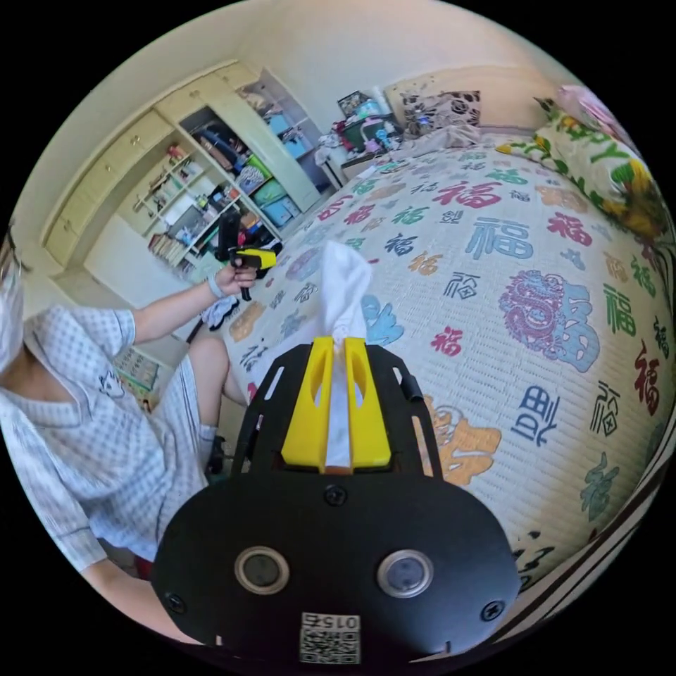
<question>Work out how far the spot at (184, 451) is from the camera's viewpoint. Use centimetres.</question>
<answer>41</answer>
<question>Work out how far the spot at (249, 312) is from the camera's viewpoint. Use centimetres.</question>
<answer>80</answer>
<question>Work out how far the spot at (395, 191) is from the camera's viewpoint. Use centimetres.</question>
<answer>72</answer>
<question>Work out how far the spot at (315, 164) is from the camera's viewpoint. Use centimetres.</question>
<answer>233</answer>
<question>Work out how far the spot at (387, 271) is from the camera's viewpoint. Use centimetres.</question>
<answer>47</answer>
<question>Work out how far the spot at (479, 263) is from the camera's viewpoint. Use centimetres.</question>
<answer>34</answer>
